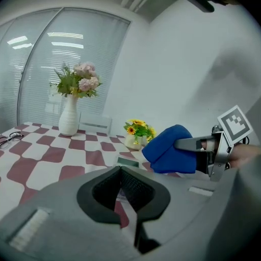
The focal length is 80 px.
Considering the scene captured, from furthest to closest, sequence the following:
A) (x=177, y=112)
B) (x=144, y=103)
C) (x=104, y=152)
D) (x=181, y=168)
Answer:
1. (x=144, y=103)
2. (x=177, y=112)
3. (x=104, y=152)
4. (x=181, y=168)

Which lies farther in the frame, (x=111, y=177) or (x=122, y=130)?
(x=122, y=130)

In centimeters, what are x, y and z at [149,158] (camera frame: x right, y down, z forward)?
(5.8, 8.1, 21.8)

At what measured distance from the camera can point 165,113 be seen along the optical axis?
17.89 inches

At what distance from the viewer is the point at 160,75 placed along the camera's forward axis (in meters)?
0.51

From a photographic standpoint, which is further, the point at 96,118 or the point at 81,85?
the point at 96,118

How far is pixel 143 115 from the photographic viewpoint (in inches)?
23.87

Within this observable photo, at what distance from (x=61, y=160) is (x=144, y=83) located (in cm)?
78.9

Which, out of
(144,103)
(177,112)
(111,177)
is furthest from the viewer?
(144,103)

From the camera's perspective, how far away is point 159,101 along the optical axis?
0.50 meters

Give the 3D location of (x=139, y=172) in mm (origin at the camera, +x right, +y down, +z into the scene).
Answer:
(12, 52, 89)

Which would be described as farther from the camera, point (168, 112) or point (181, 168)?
point (168, 112)

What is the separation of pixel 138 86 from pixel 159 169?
29.72 inches

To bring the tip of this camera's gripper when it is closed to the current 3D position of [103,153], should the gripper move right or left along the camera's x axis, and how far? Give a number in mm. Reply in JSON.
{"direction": "left", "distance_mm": 98}

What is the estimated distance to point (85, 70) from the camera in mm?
199

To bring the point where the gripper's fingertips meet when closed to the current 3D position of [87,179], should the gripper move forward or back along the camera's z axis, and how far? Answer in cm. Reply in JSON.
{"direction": "back", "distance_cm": 4.7}

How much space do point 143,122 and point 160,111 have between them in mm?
164

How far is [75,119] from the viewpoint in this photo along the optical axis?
310mm

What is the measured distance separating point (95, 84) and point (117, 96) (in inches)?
24.92

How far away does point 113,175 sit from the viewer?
0.278ft

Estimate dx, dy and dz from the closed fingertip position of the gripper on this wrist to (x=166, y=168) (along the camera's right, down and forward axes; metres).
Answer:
(0.109, 0.055, 0.088)

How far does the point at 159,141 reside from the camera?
0.683 feet

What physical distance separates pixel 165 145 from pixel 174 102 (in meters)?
0.33

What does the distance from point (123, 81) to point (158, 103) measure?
0.54 meters

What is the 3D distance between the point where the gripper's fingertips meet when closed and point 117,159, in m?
0.14

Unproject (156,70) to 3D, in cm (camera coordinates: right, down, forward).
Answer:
(23.1, -50.3, 54.8)

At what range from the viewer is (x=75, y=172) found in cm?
15.1
